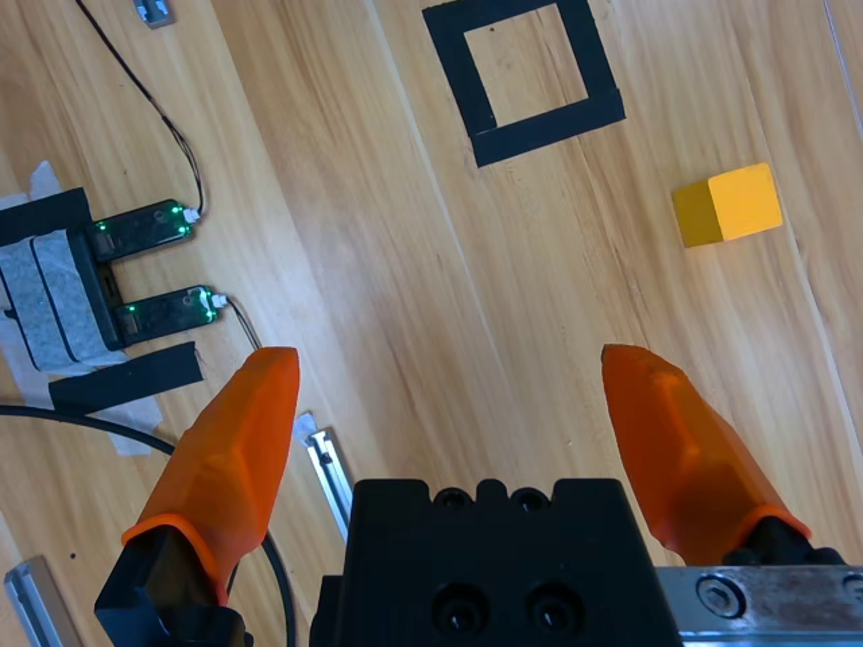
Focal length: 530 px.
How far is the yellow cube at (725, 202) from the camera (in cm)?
31.0
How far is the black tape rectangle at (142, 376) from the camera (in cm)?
31.6
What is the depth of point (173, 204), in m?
0.305
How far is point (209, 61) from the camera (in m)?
0.313
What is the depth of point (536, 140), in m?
0.334
